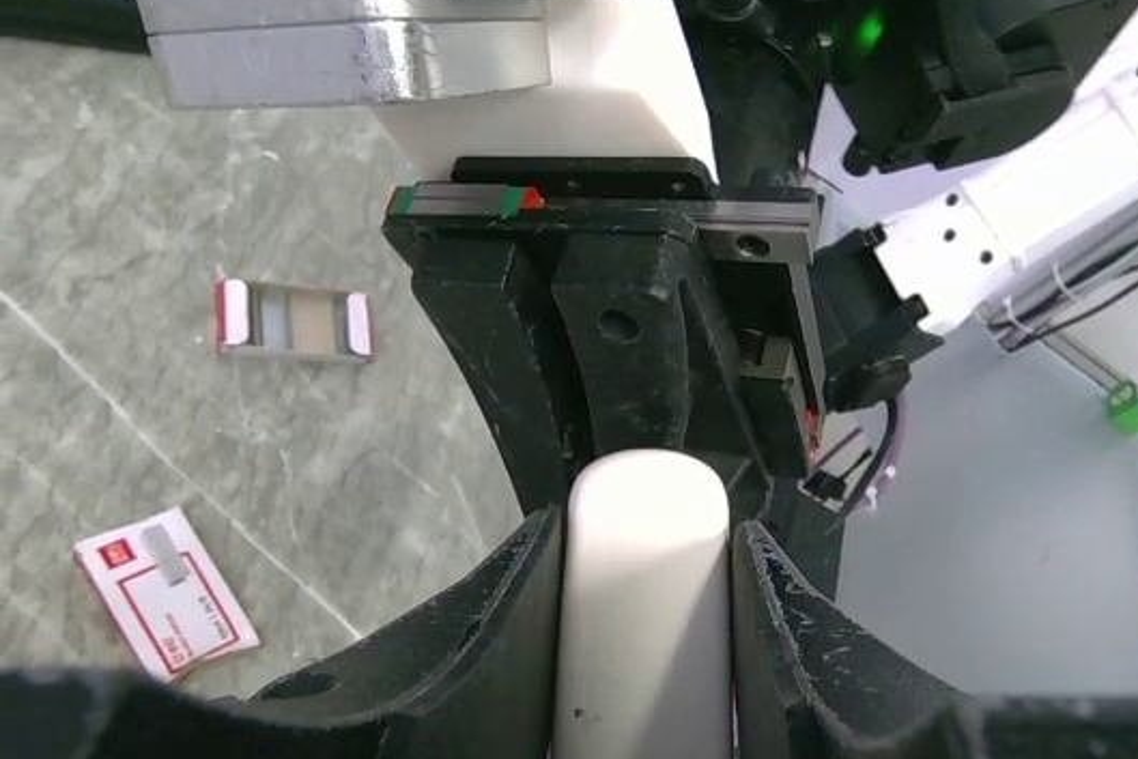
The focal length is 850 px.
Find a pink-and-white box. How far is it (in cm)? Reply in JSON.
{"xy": [155, 577], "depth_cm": 32.7}
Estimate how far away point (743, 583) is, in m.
0.120
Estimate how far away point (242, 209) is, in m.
0.435
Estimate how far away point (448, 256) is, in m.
0.147
